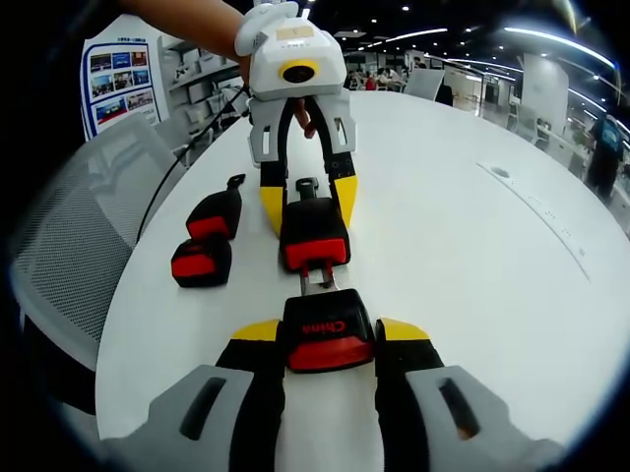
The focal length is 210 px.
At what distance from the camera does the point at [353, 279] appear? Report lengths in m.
0.153 metres
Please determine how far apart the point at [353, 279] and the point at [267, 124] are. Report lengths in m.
0.153 metres
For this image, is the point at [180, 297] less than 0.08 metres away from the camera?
no
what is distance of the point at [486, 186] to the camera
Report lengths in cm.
23.8 centimetres
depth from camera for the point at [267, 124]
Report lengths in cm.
16.6 centimetres
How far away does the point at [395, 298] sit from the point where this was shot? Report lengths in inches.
5.4 inches
